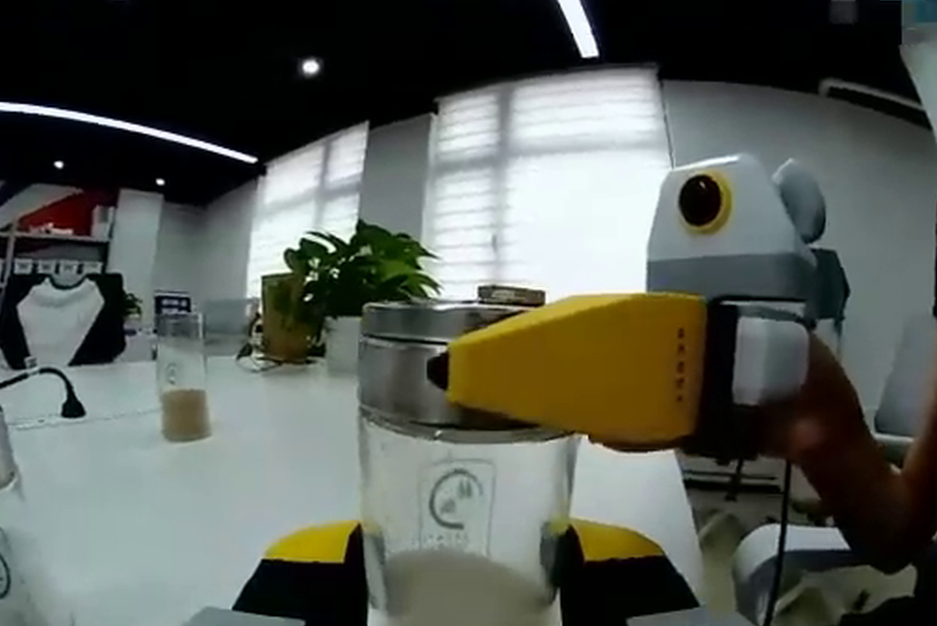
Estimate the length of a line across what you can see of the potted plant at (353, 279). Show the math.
Real size ≈ 32.4 cm
Edges: (301, 328), (402, 234)
Apparent size = √((402 − 301)² + (328 − 234)²) = 138 px
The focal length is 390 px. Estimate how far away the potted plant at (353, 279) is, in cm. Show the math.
Distance from the camera = focal length × real size / apparent size = 390 × 32.4 / 138 = 91.6 cm
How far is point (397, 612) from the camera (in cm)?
8.2
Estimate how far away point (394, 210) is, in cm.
285.5
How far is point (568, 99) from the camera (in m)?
2.215
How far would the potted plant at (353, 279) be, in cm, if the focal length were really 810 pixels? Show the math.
Distance from the camera = focal length × real size / apparent size = 810 × 32.4 / 138 = 190.2 cm
